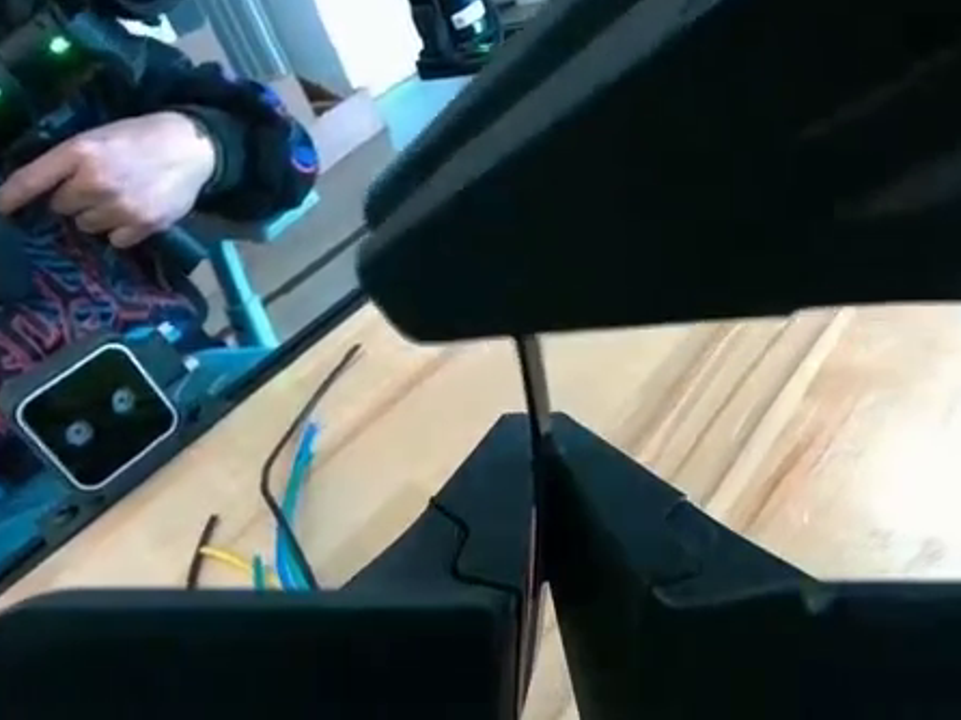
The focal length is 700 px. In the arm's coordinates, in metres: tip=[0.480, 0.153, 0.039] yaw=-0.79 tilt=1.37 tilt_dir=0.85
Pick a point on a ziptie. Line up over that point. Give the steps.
Ziptie: at (533, 430)
Spot straight below the gripper: (658, 697)
Gap right in the image ≈ -0.001 m
Gap up in the image ≈ -0.007 m (measured in the arm's xy plane; from this camera angle, the point appears above the landing spot)
Image right, in the arm's axes = (cos(yaw), sin(yaw)) = (cos(-0.79), sin(-0.79)) = (0.704, -0.710)
Image up, in the arm's axes = (-sin(yaw), cos(yaw)) = (0.710, 0.704)
Move = gap right × image right + gap up × image up = -0.001 × (0.704, -0.710) + (-0.007) × (0.710, 0.704) = (-0.006, -0.004) m
Goal = tip + move = (0.480, 0.153) + (-0.006, -0.004) = (0.474, 0.149) m
Distance to move = √((-0.006)² + (-0.004)²) = 0.007 m
Lined up before the move (within 0.02 m)? 0.007 < 0.02, so yes
